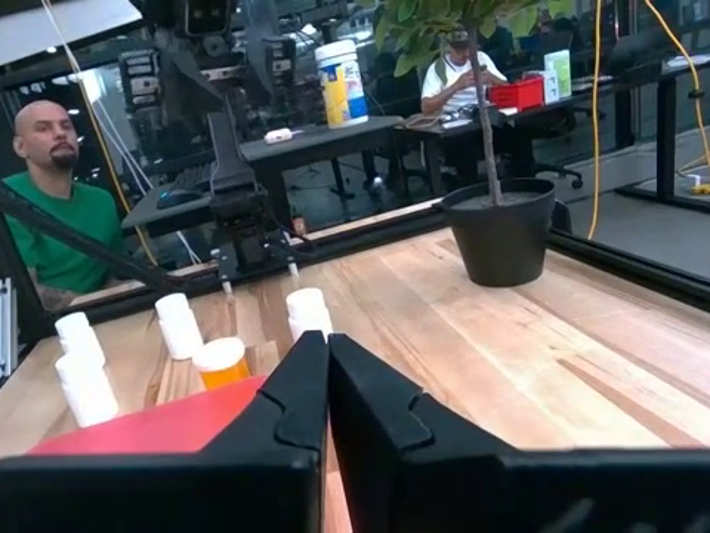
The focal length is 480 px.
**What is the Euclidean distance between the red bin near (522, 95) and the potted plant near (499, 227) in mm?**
2628 mm.

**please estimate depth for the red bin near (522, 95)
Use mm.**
2696 mm.

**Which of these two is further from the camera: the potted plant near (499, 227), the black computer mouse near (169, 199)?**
The black computer mouse.

